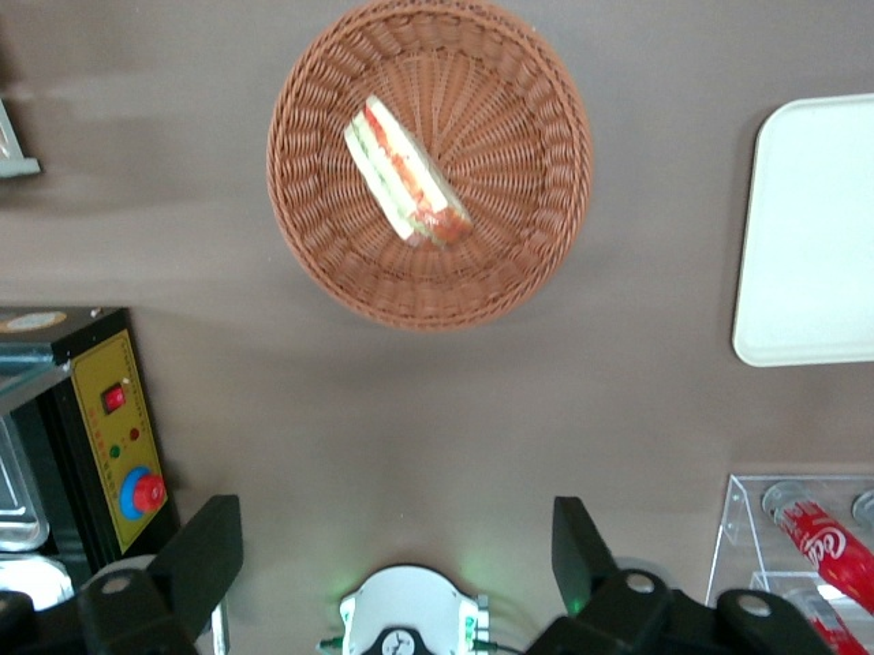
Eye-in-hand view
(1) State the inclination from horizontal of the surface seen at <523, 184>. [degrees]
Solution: 4 deg.
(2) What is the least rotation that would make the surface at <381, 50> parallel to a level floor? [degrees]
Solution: 57 deg.
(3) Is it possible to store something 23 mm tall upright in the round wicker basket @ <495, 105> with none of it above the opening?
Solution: Yes.
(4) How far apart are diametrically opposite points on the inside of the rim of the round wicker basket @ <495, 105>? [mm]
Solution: 274 mm.
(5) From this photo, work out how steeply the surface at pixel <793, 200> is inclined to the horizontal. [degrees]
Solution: 0 deg.
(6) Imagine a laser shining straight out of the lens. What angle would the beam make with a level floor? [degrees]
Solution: 70 deg.
